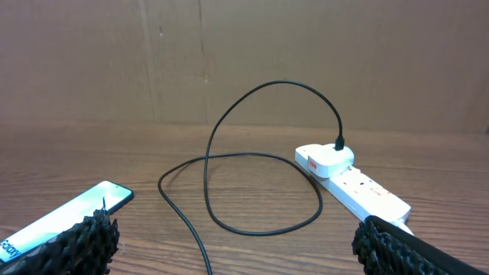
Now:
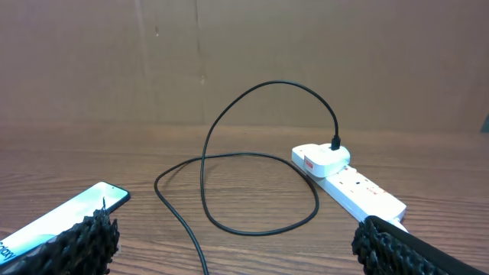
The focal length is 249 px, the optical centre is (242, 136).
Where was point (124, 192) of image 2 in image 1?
[128, 191]
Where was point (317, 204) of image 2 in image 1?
[321, 204]
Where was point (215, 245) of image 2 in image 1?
[218, 245]
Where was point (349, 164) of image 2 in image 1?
[353, 165]
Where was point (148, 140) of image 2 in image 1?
[152, 139]
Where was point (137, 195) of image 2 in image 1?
[140, 194]
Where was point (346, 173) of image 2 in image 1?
[350, 174]
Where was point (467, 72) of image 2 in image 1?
[473, 72]
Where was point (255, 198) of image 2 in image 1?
[258, 199]
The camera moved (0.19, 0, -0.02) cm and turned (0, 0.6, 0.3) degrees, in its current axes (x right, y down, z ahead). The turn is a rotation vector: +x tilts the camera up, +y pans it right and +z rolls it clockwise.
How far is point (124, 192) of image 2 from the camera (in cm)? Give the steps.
Same point in image 1: (128, 191)
Lens distortion: small
With the camera's turn undone = (128, 191) rotated by (0, -0.6, -0.3) degrees = (125, 192)
Disparity in x = 125 - 124 = 1 px, too small to triangulate
Depth by eye ≈ 39.0 cm
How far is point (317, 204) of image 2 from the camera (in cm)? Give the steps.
Same point in image 1: (321, 204)
Lens distortion: small
With the camera's turn undone = (321, 204) rotated by (0, -0.6, -0.3) degrees = (318, 203)
Disparity in x = 318 - 317 = 1 px, too small to triangulate
Depth by eye ≈ 36.7 cm
